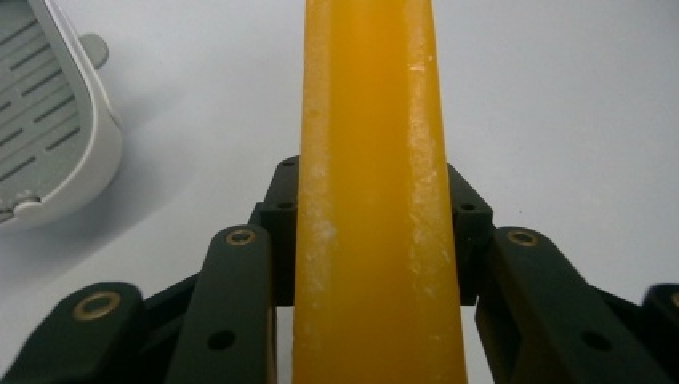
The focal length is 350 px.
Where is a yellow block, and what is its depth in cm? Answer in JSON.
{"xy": [378, 330], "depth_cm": 6.6}
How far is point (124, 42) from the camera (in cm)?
21.9
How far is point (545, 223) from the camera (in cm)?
21.6
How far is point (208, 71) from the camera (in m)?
0.22
